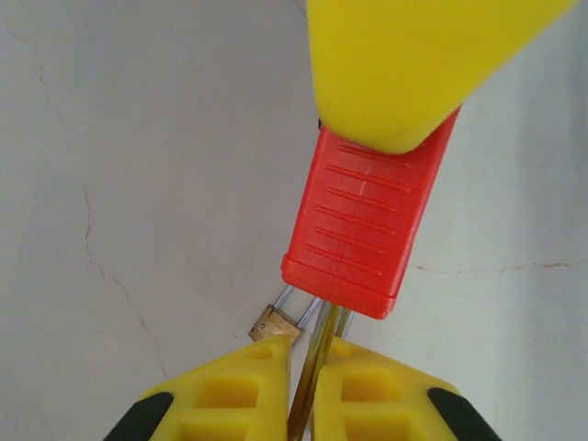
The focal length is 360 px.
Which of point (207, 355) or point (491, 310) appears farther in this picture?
point (207, 355)

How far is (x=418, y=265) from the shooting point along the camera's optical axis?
0.234 meters

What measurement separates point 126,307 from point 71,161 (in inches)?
6.10

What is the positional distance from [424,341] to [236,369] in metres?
0.183

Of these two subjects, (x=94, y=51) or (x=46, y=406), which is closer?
(x=46, y=406)

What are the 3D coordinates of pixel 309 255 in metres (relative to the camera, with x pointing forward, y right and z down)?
(0.062, 0.002, 0.006)

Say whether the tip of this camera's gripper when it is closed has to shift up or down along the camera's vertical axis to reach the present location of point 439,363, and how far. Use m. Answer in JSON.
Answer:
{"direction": "down", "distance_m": 0.053}

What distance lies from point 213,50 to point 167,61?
0.047 metres

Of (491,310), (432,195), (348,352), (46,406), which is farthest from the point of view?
(46,406)

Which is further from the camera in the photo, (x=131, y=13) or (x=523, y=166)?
(x=131, y=13)

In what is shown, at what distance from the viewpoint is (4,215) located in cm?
34.9

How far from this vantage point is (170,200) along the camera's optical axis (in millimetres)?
298

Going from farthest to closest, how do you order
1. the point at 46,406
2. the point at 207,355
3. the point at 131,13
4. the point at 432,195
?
the point at 131,13 > the point at 46,406 > the point at 207,355 > the point at 432,195

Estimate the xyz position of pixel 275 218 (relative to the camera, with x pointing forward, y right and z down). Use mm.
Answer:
(269, -14, -1)

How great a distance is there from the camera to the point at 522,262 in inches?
8.59

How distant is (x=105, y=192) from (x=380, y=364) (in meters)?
0.313

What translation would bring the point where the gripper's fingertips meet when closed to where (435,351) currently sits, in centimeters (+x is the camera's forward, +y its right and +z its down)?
(12.8, 8.6, 4.6)

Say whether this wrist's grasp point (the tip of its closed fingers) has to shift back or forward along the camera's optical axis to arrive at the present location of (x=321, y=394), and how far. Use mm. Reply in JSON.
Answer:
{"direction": "back", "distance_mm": 30}

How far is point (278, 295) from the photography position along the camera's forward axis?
0.256 m

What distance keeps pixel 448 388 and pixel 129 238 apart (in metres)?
0.290

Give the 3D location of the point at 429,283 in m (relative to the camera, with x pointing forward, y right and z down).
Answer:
(0.230, 0.086, 0.041)

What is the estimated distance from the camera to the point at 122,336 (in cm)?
28.5

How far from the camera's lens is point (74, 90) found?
1.172 feet

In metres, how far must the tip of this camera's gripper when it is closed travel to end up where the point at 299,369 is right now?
0.161

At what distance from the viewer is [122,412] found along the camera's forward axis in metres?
0.271

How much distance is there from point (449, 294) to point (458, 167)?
8.4cm

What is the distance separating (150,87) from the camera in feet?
1.082
